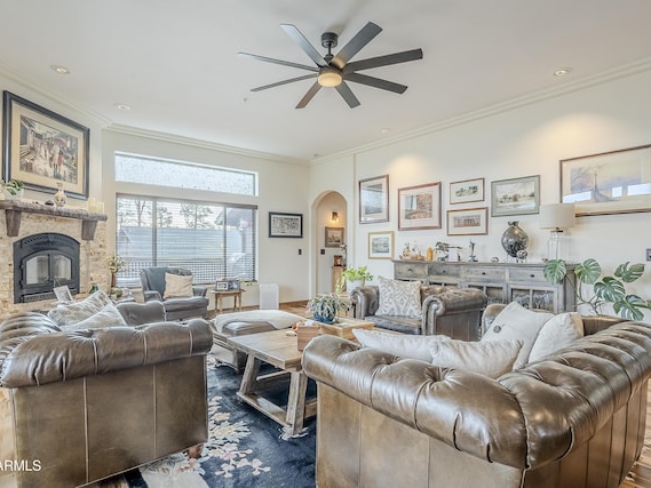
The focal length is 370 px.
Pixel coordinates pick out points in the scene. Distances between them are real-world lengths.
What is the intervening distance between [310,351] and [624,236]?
3891mm

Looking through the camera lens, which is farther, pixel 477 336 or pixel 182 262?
pixel 182 262

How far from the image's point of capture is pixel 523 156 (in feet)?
15.2

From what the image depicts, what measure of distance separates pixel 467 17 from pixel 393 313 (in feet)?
9.78

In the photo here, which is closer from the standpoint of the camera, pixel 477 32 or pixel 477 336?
pixel 477 32

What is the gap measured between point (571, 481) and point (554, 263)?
10.1 ft

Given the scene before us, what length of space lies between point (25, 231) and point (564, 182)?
20.2ft

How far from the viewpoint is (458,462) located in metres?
1.12

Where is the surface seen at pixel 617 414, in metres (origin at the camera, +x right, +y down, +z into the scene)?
(1.26, 0.74, 1.60)

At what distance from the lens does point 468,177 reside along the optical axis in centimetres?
522

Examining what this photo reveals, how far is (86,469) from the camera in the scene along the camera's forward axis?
174cm

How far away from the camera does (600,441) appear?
147 cm

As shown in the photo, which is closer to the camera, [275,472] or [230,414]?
[275,472]

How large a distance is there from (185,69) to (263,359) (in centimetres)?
307

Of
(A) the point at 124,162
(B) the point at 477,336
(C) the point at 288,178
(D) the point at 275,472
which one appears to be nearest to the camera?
(D) the point at 275,472

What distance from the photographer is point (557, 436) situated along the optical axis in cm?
94

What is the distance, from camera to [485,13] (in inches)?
114

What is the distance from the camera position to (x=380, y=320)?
4204 millimetres

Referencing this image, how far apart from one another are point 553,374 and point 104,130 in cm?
641

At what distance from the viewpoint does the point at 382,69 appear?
383cm

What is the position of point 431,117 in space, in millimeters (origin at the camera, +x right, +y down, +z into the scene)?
(1522, -1818, 5295)

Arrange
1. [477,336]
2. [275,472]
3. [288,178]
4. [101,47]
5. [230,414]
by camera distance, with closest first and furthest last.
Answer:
[275,472] → [230,414] → [101,47] → [477,336] → [288,178]

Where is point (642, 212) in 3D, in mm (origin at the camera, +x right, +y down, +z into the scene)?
(3191, -323, 3729)
